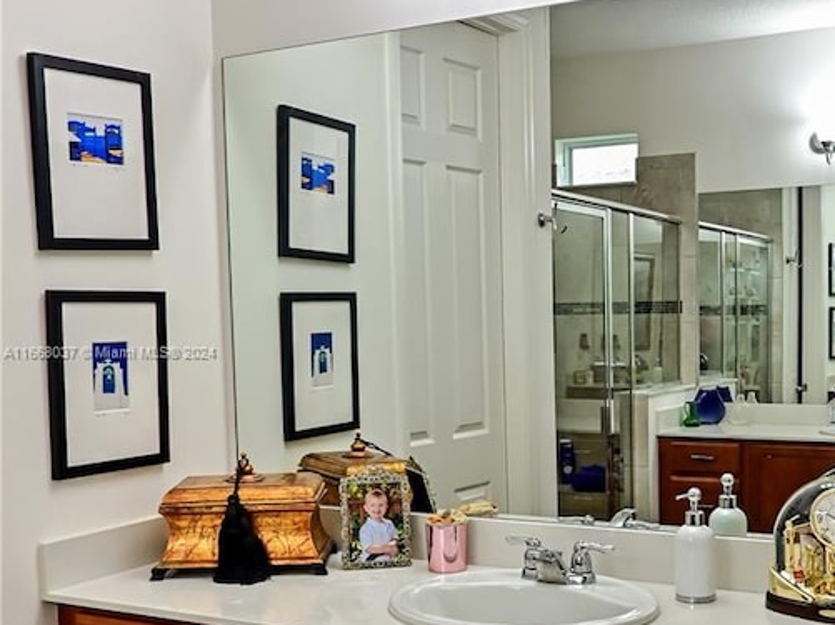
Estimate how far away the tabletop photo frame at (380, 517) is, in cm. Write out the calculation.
Edge pixels: (376, 467), (376, 567)
Physical size ≈ 22.6 cm
Apparent size = 567 − 467 = 100 px
Focal length ≈ 1100 px
Distance = focal length × physical size / apparent size = 1100 × 22.6 / 100 = 248.6 cm
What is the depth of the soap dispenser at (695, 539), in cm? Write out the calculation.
Edge pixels: (694, 487), (694, 606)
Physical size ≈ 22.7 cm
Apparent size = 606 − 487 = 119 px
Distance = focal length × physical size / apparent size = 1100 × 22.7 / 119 = 209.8 cm
